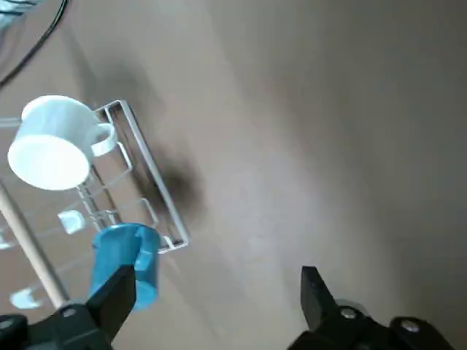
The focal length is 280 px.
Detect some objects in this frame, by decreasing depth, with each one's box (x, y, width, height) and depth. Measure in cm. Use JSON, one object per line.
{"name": "white wire mug rack", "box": [0, 100, 189, 209], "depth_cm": 45.6}
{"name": "blue mug", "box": [90, 223, 70, 87], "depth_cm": 28.9}
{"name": "white mug", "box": [7, 96, 110, 94], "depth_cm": 25.3}

